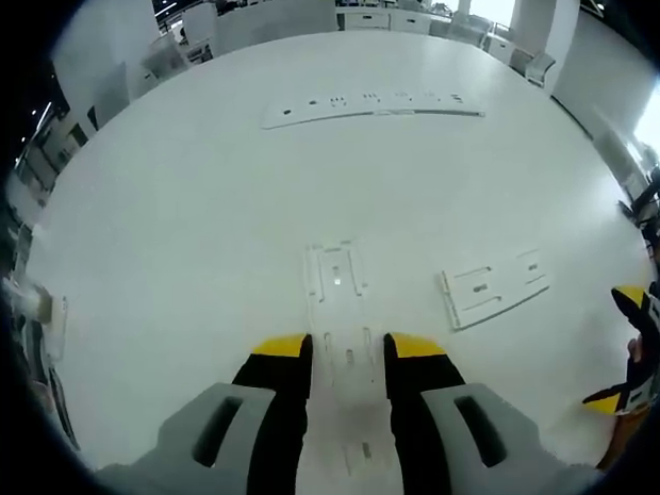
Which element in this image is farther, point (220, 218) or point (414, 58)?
point (414, 58)

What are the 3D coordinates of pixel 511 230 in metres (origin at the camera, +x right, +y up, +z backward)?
(0.152, 0.014, -0.144)

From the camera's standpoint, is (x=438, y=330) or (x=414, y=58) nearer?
(x=438, y=330)

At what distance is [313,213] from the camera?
166mm

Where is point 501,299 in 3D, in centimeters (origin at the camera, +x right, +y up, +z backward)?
(11.9, -3.7, -12.0)

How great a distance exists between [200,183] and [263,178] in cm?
7.4

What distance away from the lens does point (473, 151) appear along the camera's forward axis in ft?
0.624

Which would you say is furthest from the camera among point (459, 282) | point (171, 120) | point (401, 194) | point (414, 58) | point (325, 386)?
point (414, 58)

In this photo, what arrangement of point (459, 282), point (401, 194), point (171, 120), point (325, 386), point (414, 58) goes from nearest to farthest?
point (325, 386) → point (459, 282) → point (401, 194) → point (171, 120) → point (414, 58)

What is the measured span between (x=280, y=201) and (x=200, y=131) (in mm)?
217

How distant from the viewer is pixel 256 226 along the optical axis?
0.165m

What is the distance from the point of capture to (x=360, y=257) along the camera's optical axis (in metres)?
0.146

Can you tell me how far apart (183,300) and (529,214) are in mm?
307

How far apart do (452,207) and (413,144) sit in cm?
8.3

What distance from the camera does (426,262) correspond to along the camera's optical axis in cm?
14.0

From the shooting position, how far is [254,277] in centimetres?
14.5

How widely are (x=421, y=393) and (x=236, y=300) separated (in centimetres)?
12.1

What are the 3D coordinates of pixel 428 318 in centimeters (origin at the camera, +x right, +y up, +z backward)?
(5.9, -4.4, -12.3)

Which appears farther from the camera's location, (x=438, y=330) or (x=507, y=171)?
(x=507, y=171)

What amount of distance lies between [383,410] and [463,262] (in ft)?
0.360

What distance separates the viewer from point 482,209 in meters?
0.156

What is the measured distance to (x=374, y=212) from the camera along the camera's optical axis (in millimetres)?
162

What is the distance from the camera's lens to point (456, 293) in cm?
12.8
